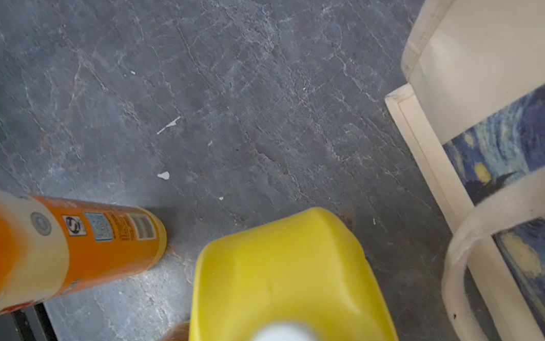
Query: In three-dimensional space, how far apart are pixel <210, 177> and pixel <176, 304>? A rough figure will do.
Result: 11 centimeters
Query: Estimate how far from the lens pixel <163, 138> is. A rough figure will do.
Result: 34 centimeters
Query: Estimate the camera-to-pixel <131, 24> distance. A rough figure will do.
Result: 36 centimeters
